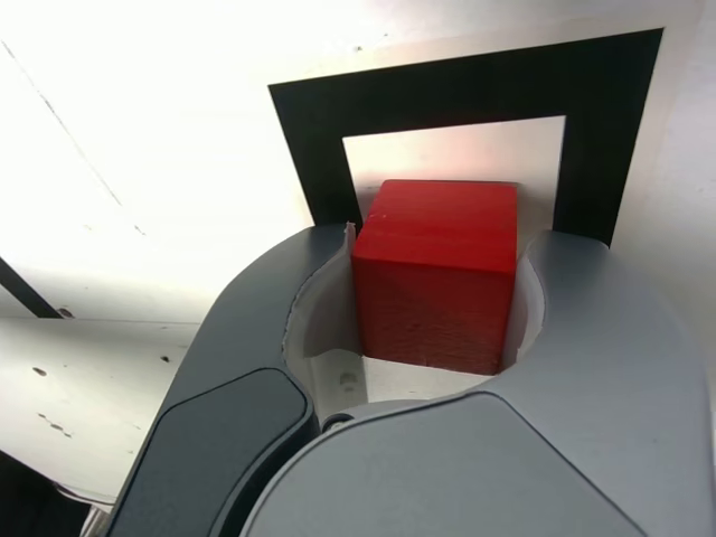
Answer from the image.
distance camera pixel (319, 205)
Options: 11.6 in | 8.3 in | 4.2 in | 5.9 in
5.9 in
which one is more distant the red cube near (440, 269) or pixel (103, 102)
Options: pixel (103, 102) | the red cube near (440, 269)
pixel (103, 102)
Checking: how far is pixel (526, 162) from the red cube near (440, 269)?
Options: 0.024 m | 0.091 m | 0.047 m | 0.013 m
0.047 m
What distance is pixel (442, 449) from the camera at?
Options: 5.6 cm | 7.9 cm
5.6 cm
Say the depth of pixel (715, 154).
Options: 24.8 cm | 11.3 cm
11.3 cm
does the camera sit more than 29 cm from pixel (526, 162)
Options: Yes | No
No
